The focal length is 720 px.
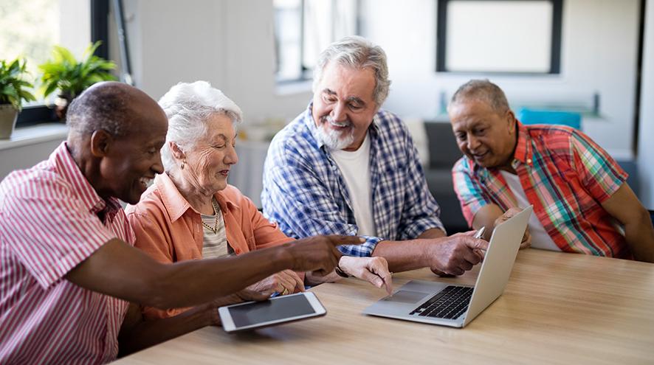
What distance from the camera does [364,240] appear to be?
1.62 m

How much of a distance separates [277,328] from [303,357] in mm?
172

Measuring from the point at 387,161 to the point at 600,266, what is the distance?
2.52ft

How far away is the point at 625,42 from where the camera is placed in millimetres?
7434

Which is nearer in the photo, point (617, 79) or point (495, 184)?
point (495, 184)

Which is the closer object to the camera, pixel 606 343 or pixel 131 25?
pixel 606 343

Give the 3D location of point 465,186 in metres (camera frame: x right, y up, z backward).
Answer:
(0.50, -0.01, -2.62)

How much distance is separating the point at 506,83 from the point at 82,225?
7.05 m

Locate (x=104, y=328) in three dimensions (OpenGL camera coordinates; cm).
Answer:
(-49, -32, -160)

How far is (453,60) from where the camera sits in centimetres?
810

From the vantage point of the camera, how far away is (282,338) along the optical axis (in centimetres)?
153

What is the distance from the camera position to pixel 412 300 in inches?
71.6

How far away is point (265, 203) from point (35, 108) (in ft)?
5.72

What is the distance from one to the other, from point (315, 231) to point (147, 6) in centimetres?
242

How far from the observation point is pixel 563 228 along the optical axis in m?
2.50

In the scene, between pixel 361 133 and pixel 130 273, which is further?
pixel 361 133

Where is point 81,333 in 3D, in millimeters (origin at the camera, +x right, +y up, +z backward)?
(-523, -323, -1540)

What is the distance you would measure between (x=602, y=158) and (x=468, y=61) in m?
5.77

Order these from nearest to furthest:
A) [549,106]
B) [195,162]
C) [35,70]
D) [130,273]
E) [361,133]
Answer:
[130,273] < [195,162] < [361,133] < [35,70] < [549,106]

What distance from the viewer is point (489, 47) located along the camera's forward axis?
7984 mm

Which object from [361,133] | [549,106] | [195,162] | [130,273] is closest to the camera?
[130,273]

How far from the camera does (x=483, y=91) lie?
8.17 feet

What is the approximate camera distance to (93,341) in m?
1.58
